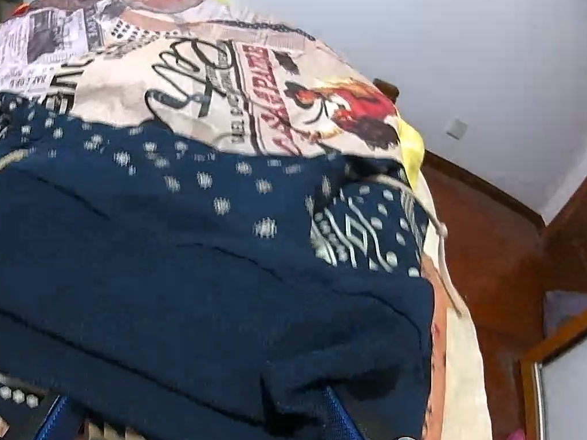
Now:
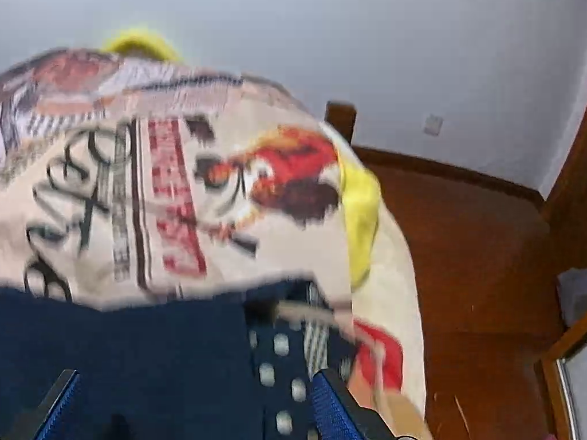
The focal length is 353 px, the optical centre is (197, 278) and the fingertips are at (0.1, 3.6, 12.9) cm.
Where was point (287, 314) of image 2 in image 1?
[386, 181]
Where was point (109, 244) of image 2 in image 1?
[226, 117]
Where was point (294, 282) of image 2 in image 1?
[391, 161]
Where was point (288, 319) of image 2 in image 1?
[387, 185]
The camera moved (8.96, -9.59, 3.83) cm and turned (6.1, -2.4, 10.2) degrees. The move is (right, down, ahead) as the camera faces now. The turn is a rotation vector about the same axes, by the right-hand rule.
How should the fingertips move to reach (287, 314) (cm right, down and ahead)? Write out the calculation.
Match in image 1: (386, 181)
Lens distortion: too large to triangulate
Depth ≈ 19.5 cm
Right of the camera = (x - centre x) × depth / focal length = (287 - 197) × 19.5 / 353 = 5.0 cm
Down from the camera = (y - centre y) × depth / focal length = (314 - 278) × 19.5 / 353 = 2.0 cm
From the fingertips = (right, down, depth) - fingertips = (5.0, 2.0, 19.5) - (0.1, 3.6, 12.9) = (4.9, -1.6, 6.6) cm
Is that point where the fingertips would close? no
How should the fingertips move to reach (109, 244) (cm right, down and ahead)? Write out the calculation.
Match in image 1: (226, 117)
Lens distortion: noticeable, but triangulation still works here
Corrected for the turn = (226, 117) rotated by (-6.1, 2.4, -10.2) degrees = (215, 156)
Disparity in x = 215 - 109 = 106 px
Pixels from centre = 215 - 197 = 18 px
Depth = (focal length × move right - pixels from centre × move ahead) / disparity = (353 × 8.96 - 18 × 3.83) / 106 = (3162.88 - 68.94) / 106 = 3093.94 / 106 = 29.2 cm
Right of the camera ≈ -7.5 cm
Down from the camera ≈ -2.9 cm
From the fingertips = (right, down, depth) - fingertips = (-7.5, -2.9, 29.2) - (0.1, 3.6, 12.9) = (-7.6, -6.5, 16.3) cm
Is that point where the fingertips would close? no
